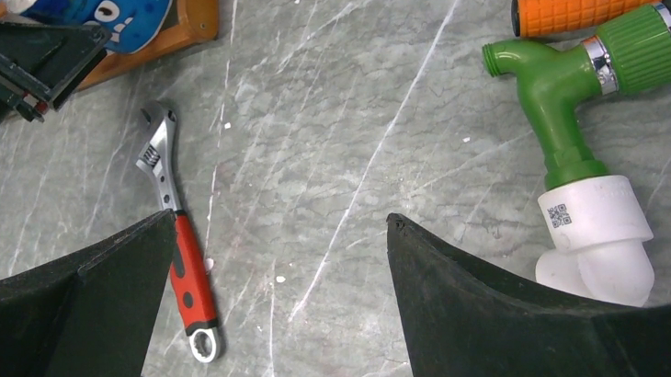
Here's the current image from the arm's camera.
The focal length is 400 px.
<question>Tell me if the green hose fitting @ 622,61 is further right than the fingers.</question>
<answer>yes</answer>
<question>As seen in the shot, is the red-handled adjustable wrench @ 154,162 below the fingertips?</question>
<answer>no</answer>
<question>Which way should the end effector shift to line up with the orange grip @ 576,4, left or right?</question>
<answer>right</answer>
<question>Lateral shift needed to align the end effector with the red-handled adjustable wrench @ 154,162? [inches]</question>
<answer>5.2 in left</answer>
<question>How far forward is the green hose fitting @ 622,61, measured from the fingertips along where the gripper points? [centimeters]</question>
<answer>7.6 cm</answer>
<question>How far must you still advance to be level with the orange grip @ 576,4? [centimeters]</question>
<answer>11.5 cm</answer>
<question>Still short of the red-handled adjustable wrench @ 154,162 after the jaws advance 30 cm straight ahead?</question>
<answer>no</answer>
